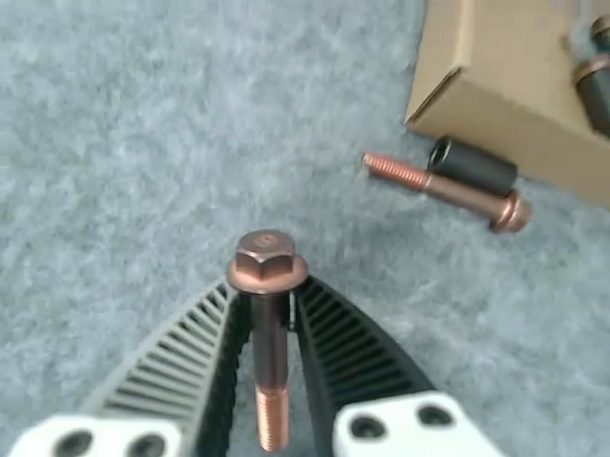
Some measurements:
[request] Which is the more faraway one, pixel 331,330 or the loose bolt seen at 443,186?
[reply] Probably the loose bolt seen at 443,186.
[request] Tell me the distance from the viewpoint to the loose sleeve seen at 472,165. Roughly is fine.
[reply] The loose sleeve seen at 472,165 sits about 182 millimetres away.
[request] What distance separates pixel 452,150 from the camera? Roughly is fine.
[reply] Around 181 millimetres.
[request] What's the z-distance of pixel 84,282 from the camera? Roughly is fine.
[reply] The camera is 152 millimetres from pixel 84,282.
